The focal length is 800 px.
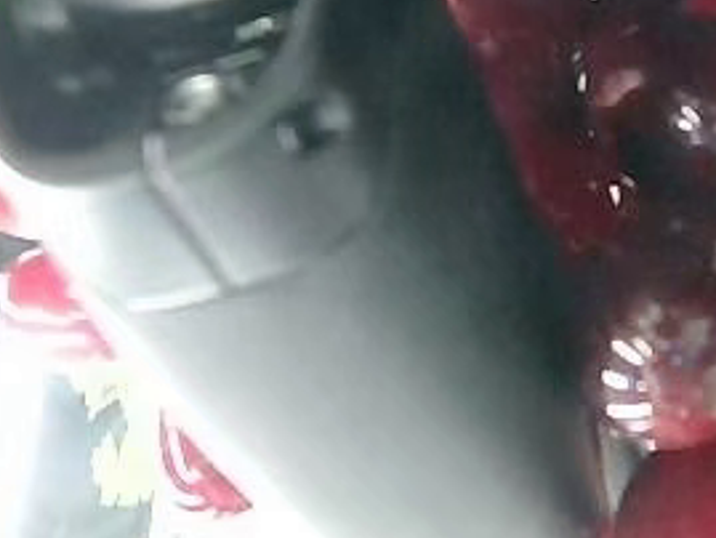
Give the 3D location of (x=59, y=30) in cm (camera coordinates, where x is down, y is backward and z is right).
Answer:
(-1.8, -6.5, -2.1)

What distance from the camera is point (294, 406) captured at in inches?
2.75

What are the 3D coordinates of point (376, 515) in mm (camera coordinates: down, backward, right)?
(22, -78, 2)

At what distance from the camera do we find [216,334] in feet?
0.216

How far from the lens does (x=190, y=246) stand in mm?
61

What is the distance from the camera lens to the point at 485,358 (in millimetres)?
68

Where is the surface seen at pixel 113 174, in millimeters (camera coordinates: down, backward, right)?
(-7, -59, -16)

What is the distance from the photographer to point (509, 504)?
3.02 inches

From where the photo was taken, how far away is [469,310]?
0.216 feet

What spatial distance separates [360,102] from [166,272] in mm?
19

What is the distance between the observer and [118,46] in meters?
0.064

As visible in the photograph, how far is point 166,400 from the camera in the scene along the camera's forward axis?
75 mm

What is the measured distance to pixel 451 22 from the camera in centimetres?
6.6
